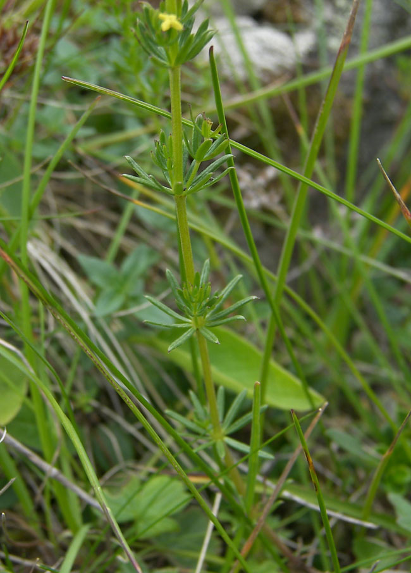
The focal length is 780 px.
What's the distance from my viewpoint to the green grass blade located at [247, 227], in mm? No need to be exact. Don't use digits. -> one hundred eighteen millimetres
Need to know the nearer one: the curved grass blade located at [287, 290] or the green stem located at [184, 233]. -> the green stem
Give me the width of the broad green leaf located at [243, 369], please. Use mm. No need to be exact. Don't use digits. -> ten millimetres
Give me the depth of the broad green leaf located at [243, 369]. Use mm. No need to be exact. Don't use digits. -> one hundred fifty-one millimetres
